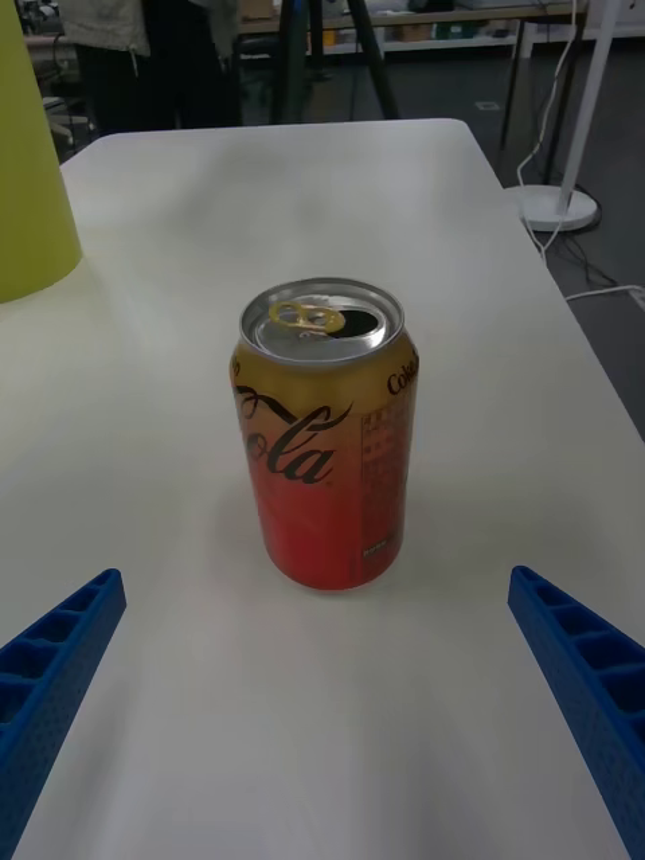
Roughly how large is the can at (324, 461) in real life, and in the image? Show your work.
Physical span: about 13.0 cm
Opposite edges: (324, 278), (324, 590)
Span in the image = 590 - 278 = 312 px
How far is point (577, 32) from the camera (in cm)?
210.9
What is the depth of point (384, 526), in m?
0.21
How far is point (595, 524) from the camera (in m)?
0.25
